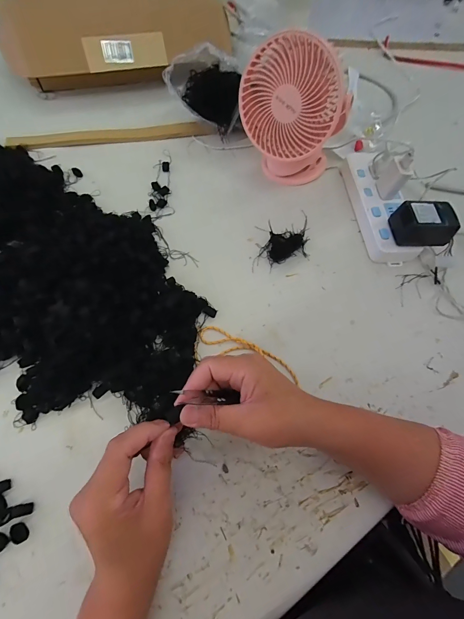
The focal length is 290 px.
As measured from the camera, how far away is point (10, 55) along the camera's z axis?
1.751 ft

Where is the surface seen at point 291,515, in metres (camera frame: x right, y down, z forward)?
(0.060, 0.208, 0.290)

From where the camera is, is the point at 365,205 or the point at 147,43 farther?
the point at 147,43

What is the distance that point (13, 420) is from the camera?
312mm

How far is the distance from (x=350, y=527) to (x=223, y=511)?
0.421 ft

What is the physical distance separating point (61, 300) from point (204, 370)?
0.592ft

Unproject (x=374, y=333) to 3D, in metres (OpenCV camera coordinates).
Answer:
(0.191, 0.033, 0.386)

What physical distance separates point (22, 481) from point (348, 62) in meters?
0.971

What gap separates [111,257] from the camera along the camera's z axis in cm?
35.3

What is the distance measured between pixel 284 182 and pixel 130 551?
521 mm

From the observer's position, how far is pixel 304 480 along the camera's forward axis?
0.303 m

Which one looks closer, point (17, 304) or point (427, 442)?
point (427, 442)

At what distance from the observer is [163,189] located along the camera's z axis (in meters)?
0.467

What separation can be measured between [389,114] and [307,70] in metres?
0.353

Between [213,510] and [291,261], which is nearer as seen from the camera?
[213,510]

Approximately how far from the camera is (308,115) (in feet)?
1.250

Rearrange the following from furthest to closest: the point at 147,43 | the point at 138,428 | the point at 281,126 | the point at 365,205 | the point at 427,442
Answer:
the point at 147,43 > the point at 365,205 > the point at 281,126 > the point at 427,442 > the point at 138,428

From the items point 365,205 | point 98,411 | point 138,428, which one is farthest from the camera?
point 365,205

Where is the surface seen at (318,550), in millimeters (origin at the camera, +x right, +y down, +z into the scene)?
(84, 233, 277)

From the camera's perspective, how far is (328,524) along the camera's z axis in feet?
0.945

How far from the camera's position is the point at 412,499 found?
0.862 feet

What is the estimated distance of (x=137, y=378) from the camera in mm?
313

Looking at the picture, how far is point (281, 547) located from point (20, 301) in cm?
36.8
